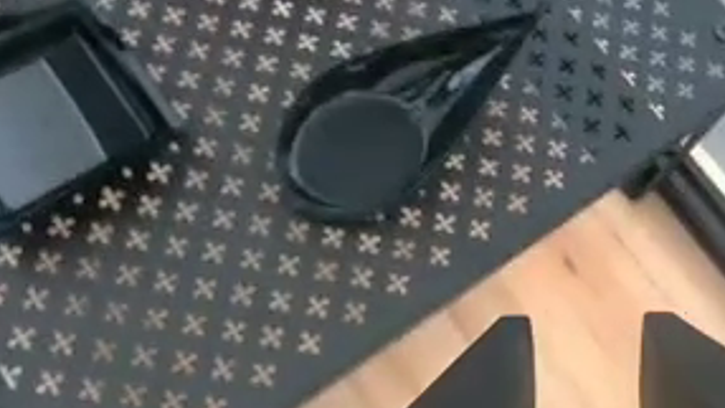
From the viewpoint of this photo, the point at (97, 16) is 10.8 inches away.
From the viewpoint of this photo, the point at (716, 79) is 11.4 inches away.
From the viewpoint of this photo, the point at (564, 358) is 15.3 inches away.
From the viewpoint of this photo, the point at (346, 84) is 10.7 inches away.
